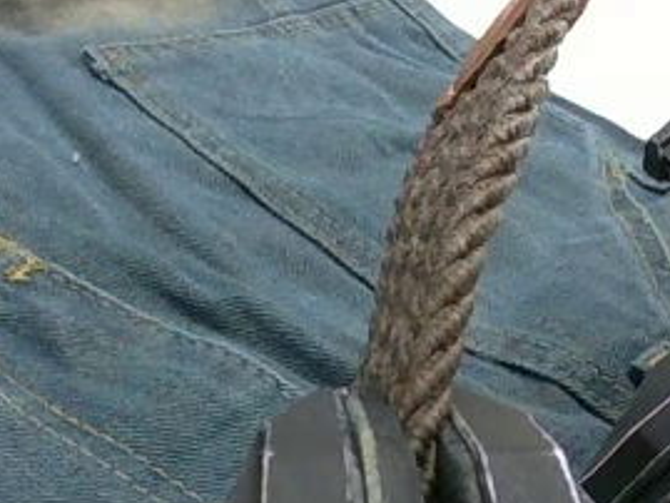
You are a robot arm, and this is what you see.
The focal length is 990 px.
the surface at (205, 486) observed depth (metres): 0.191
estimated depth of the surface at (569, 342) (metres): 0.269
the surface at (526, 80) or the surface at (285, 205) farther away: surface at (285, 205)
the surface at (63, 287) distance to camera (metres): 0.232
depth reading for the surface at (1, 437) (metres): 0.190
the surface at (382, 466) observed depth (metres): 0.072
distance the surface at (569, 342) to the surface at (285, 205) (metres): 0.090
